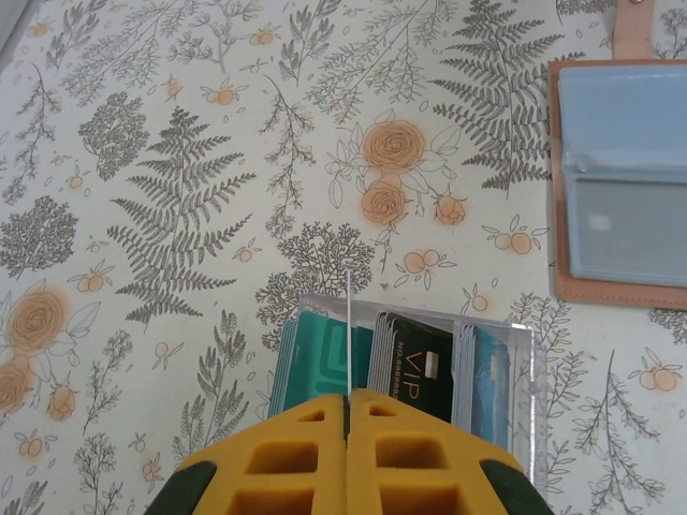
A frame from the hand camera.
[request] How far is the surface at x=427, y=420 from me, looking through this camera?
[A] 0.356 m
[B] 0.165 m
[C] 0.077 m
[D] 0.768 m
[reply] C
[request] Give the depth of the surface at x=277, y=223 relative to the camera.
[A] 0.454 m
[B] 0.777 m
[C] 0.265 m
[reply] C
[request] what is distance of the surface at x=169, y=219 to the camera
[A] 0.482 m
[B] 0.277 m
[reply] B
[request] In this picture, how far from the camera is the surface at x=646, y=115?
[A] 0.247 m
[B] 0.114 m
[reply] A
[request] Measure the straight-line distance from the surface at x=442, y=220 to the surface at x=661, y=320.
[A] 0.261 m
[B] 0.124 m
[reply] B
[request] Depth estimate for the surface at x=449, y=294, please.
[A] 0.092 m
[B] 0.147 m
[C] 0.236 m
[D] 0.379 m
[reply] C
